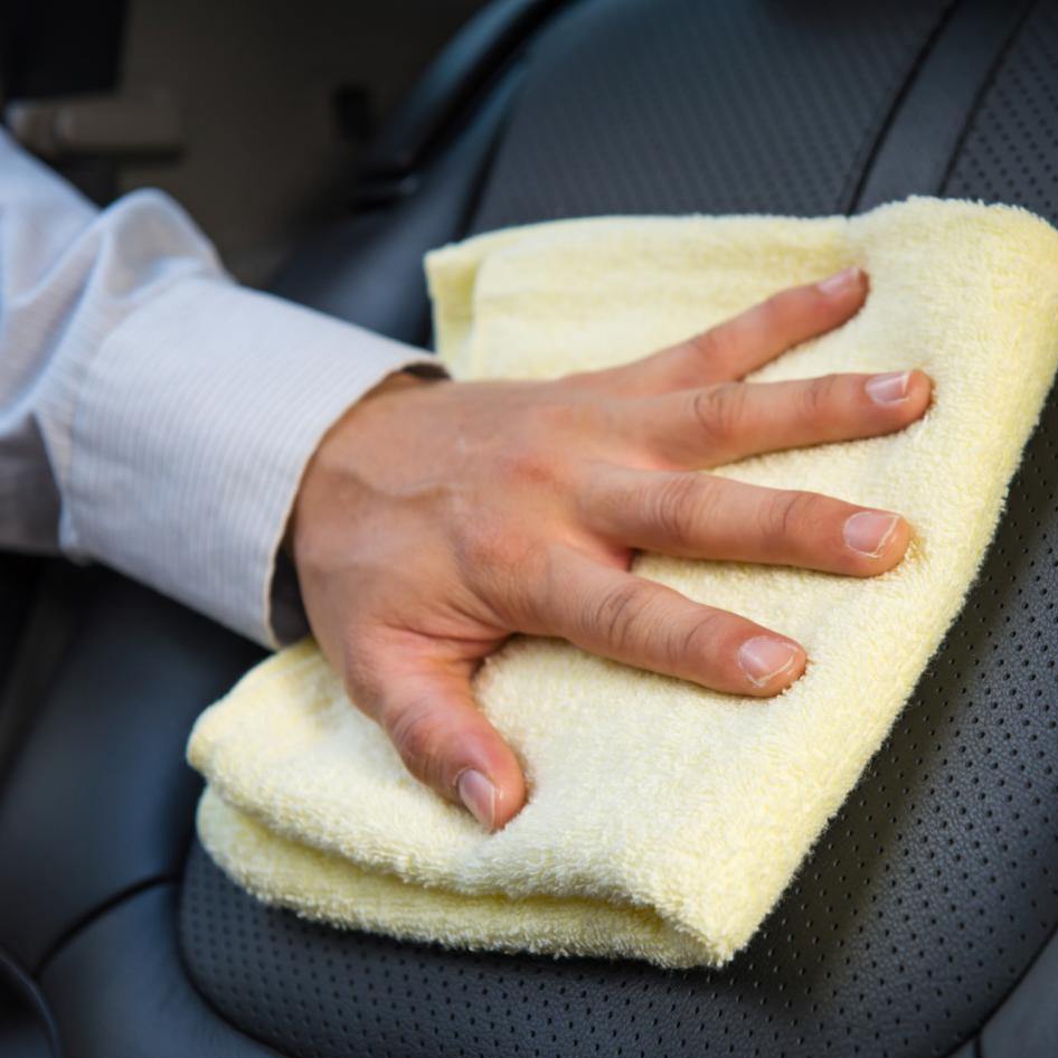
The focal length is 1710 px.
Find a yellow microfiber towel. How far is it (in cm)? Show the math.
Position in the image: (640, 742)
Opposite edges: (376, 928), (1012, 213)
Apparent span = √((1012 - 376)² + (928 - 213)²) = 957 px
True span ≈ 24.4 cm
Distance = focal length · true span / apparent span = 1710 · 24.4 / 957 = 43.6 cm
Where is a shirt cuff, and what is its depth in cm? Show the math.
Position in the image: (213, 444)
Opposite edges: (152, 584), (277, 298)
Apparent span = √((277 - 152)² + (584 - 298)²) = 312 px
True span ≈ 9.6 cm
Distance = focal length · true span / apparent span = 1710 · 9.6 / 312 = 52.6 cm
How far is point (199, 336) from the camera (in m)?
0.540
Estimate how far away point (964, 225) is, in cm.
44.8
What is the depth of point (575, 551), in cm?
45.7
